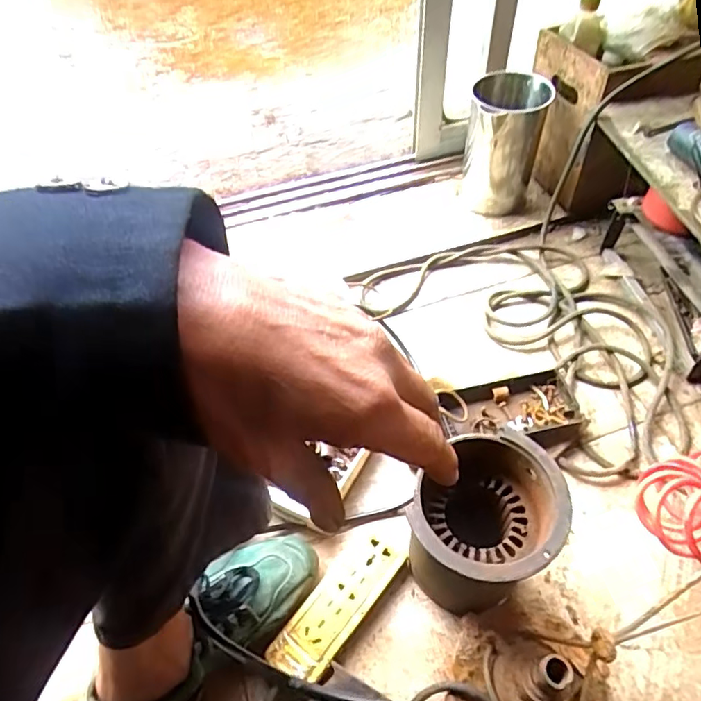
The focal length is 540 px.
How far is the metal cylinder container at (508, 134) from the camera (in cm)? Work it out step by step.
Edge pixels: (520, 72), (476, 214)
True size ≈ 25.8 cm
Apparent size = sqrt((520 - 476)^2 + (214 - 72)^2) = 149 px
Depth = focal length * true size / apparent size = 540 * 25.8 / 149 = 93.5 cm
